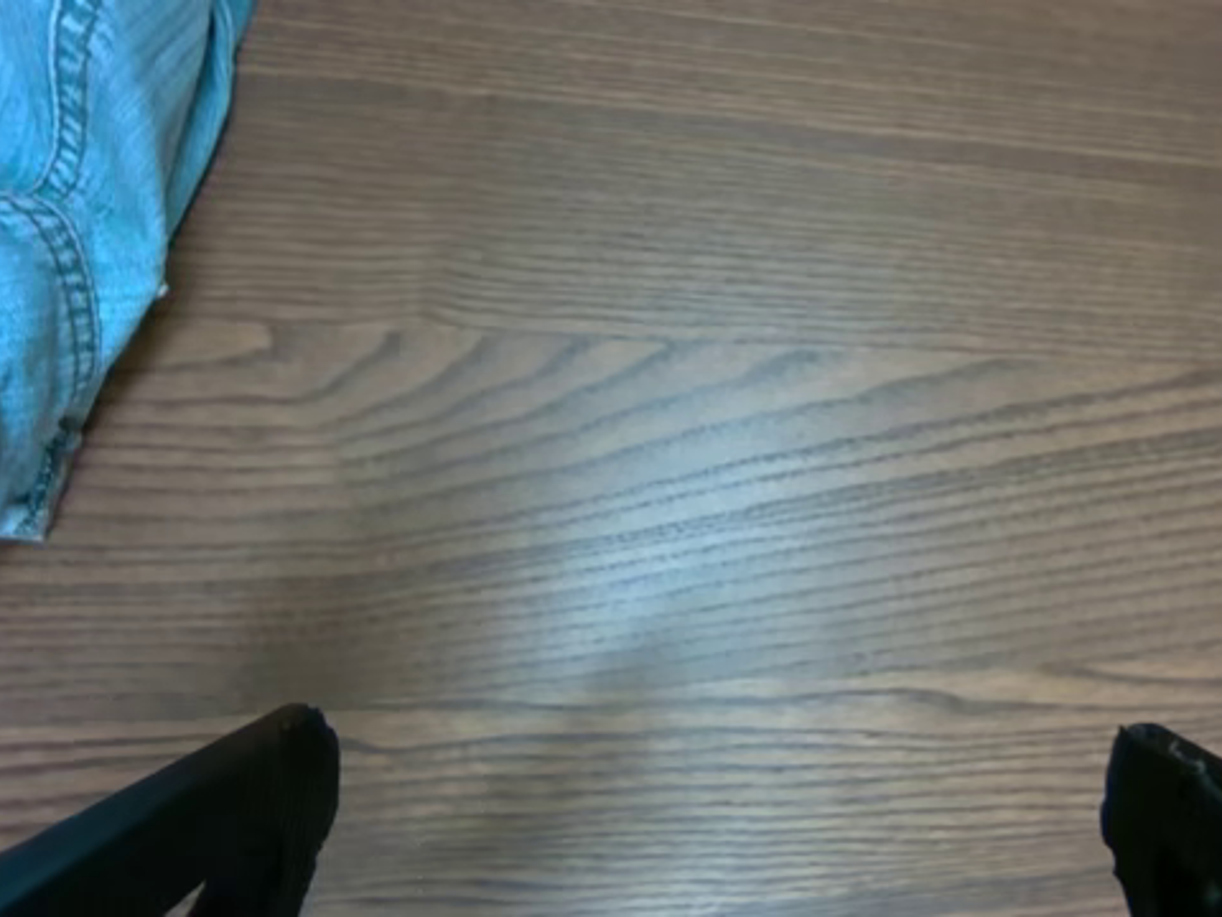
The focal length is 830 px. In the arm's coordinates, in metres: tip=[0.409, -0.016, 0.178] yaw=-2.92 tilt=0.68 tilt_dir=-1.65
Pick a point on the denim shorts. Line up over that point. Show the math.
Denim shorts: pixel (67, 87)
Spot straight below the gripper: (591, 665)
Offset right in the image ≈ -0.147 m
Offset up in the image ≈ 0.151 m
Image right, in the arm's axes = (cos(yaw), sin(yaw)) = (cos(-2.92), sin(-2.92)) = (-0.976, -0.220)
Image up, in the arm's axes = (-sin(yaw), cos(yaw)) = (0.220, -0.976)
Move = offset right × image right + offset up × image up = -0.147 × (-0.976, -0.220) + 0.151 × (0.220, -0.976) = (0.177, -0.115) m
New position = tip + move = (0.409, -0.016) + (0.177, -0.115) = (0.586, -0.131) m
Distance to move = √(0.177² + (-0.115)²) = 0.211 m
Lined up to begin with (within 0.02 m)? 0.211 ≥ 0.02, so no
